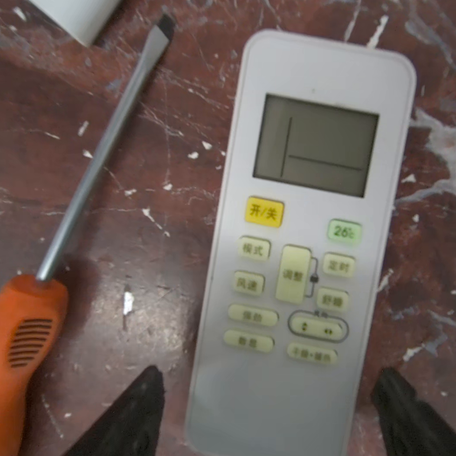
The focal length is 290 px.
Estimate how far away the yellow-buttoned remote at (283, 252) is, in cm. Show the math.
True size ≈ 5.4 cm
Edges: (213, 240), (380, 270)
Size in pixels = √((380 - 213)² + (270 - 240)²) = 170 px
Distance from the camera = focal length · true size / size in pixels = 290 · 5.4 / 170 = 9.2 cm
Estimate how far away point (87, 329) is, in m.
0.11
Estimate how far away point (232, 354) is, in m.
0.10
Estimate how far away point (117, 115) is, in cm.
10.3
